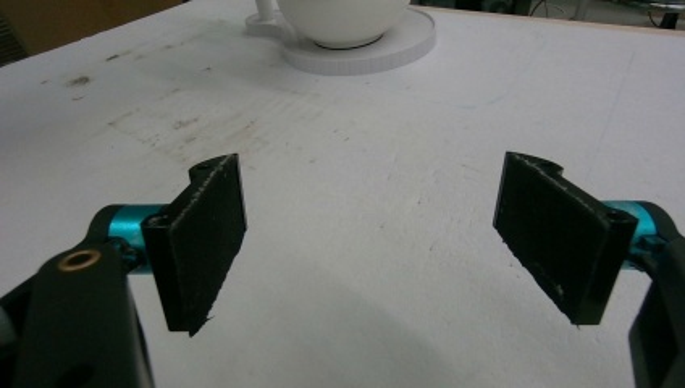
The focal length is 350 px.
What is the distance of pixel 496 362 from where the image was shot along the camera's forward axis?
0.133m

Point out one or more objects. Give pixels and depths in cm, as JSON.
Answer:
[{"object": "bowl", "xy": [340, 18], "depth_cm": 30.7}]

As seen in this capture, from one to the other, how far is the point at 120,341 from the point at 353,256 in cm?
13.3

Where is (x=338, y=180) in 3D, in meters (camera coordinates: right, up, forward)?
(-0.002, 0.008, 0.222)

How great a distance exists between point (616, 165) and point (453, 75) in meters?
0.149

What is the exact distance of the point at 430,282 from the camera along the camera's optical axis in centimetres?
16.2

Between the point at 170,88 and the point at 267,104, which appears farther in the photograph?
the point at 170,88

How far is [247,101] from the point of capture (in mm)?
316

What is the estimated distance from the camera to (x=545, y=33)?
0.350 meters

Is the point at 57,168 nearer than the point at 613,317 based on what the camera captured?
No

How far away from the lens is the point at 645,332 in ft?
0.211

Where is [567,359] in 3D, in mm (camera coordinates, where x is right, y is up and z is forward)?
(85, -62, 131)

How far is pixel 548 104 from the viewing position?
258 millimetres

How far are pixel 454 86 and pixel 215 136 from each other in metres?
0.199

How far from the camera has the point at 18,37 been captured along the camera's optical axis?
1.483 m

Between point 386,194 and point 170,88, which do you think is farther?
point 170,88

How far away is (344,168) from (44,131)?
0.960 ft

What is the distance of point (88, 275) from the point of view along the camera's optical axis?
63mm
